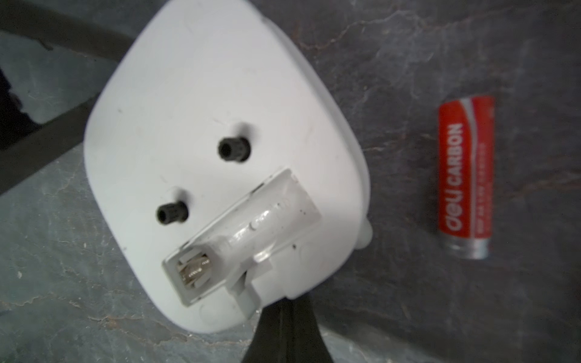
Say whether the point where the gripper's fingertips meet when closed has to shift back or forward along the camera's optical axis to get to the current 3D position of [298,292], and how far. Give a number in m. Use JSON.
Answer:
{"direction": "back", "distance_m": 0.032}

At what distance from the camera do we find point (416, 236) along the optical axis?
81 millimetres

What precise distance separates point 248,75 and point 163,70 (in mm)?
32

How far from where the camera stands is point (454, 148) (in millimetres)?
64

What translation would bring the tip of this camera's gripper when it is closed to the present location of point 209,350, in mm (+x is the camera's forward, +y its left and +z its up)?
(27, 47, -47)

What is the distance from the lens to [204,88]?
65 millimetres

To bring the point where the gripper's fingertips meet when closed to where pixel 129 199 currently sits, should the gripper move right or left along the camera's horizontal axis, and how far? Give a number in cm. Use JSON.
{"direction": "left", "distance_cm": 6.2}

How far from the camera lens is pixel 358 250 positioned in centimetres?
8.8

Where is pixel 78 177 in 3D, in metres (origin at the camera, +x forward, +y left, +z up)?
(0.142, 0.145, -0.001)

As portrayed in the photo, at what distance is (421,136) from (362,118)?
2.2 cm

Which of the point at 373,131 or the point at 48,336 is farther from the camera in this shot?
the point at 48,336

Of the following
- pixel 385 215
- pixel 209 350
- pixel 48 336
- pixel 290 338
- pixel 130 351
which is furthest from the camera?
pixel 48 336

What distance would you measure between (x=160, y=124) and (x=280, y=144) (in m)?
0.04

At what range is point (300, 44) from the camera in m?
0.09

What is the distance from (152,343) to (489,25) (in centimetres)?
23.0

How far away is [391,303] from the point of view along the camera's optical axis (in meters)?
0.09

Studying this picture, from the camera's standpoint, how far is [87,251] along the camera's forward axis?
14.9 centimetres

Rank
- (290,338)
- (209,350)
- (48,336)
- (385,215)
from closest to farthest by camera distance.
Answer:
(290,338)
(385,215)
(209,350)
(48,336)

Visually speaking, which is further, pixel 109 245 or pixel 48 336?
pixel 48 336

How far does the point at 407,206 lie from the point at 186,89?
0.296 ft

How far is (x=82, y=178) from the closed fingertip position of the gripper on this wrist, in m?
0.16

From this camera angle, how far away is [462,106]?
62 mm

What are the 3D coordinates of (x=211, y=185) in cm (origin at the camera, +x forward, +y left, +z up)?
(6.8, 2.5, -0.3)

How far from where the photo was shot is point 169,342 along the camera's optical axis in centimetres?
13.2

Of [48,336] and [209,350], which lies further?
[48,336]

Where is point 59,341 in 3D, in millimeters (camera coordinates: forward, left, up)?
(176, 197, -135)

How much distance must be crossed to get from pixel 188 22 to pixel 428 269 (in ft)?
0.39
